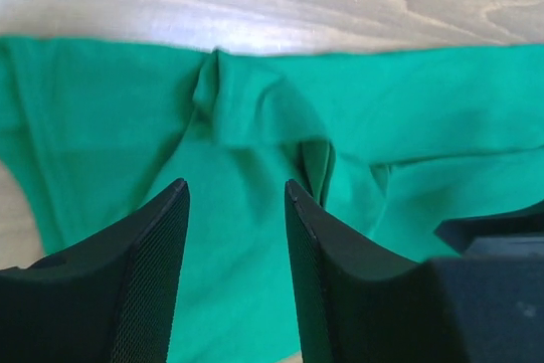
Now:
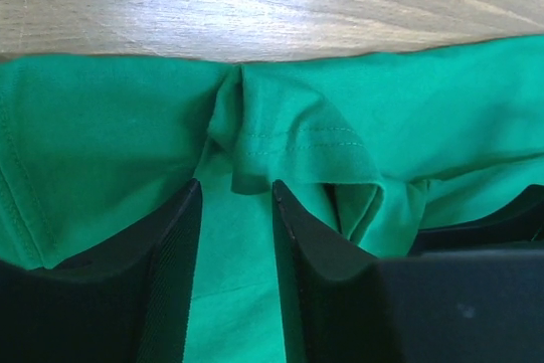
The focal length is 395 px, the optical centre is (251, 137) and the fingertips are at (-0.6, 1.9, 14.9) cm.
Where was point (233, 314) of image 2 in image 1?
[218, 269]
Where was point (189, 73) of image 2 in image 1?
[179, 54]
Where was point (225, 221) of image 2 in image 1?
[210, 181]
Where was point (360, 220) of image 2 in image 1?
[323, 181]
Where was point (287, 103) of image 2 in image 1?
[254, 79]
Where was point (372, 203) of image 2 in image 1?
[328, 163]
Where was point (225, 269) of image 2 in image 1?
[210, 224]
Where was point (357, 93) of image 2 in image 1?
[315, 79]
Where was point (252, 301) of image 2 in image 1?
[235, 258]
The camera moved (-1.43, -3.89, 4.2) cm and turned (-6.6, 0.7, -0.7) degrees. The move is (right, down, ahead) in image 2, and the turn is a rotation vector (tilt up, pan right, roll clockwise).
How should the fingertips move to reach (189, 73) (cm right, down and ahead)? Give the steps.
Same point in image 1: (179, 54)
Lens distortion: small
With the camera's turn undone = (179, 54) rotated by (6.6, -0.7, 0.7) degrees = (173, 4)
Disparity in y = 4 − 73 = -69 px
Pixels from centre = 4 − 137 = -133 px
Depth = (focal length × move down − pixels from centre × move ahead) ÷ disparity = (395 × (-3.89) − (-133) × 4.2) ÷ (-69) = (-1536.55 − (-558.6)) ÷ (-69) = -977.95 ÷ (-69) = 14.2 cm
Right of the camera = (x − centre x) × depth ÷ focal length = (189 − 251) × 14.2 ÷ 395 = -2.2 cm
Down from the camera = (y − centre y) × depth ÷ focal length = (73 − 137) × 14.2 ÷ 395 = -2.3 cm
From the fingertips = (right, down, depth) − fingertips = (-2.2, -2.3, 14.2) − (-0.6, 1.9, 14.9) = (-1.6, -4.2, -0.7) cm
Between the fingers? no
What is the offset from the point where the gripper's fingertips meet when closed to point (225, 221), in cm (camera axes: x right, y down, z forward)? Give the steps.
Same point in image 1: (210, 181)
Lens distortion: small
With the camera's turn undone = (210, 181) rotated by (6.6, -0.7, 0.7) degrees = (205, 135)
Disparity in y = 135 − 221 = -86 px
Pixels from centre = 135 − 137 = -2 px
Depth = (focal length × move down − pixels from centre × move ahead) ÷ disparity = (395 × (-3.89) − (-2) × 4.2) ÷ (-86) = (-1536.55 − (-8.4)) ÷ (-86) = -1528.15 ÷ (-86) = 17.8 cm
Right of the camera = (x − centre x) × depth ÷ focal length = (225 − 251) × 17.8 ÷ 395 = -1.2 cm
Down from the camera = (y − centre y) × depth ÷ focal length = (221 − 137) × 17.8 ÷ 395 = 3.8 cm
From the fingertips = (right, down, depth) − fingertips = (-1.2, 3.8, 17.8) − (-0.6, 1.9, 14.9) = (-0.6, 1.9, 2.9) cm
Between the fingers? no
